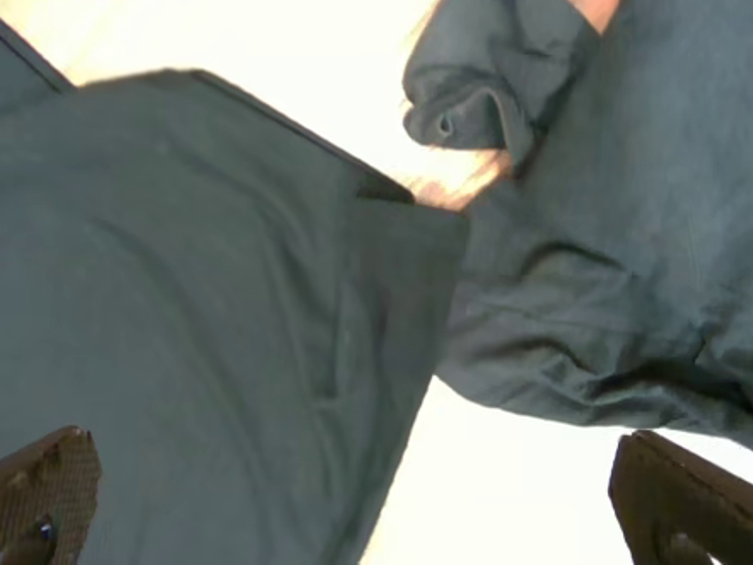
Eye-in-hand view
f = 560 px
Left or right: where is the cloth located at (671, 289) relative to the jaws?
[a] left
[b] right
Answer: b
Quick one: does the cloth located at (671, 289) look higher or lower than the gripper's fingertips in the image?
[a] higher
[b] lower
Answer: a
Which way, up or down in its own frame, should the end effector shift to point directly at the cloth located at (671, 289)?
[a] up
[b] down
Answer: b
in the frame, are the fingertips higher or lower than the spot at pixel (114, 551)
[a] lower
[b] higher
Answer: b
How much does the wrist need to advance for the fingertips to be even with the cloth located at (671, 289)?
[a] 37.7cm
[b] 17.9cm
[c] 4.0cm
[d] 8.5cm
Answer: b
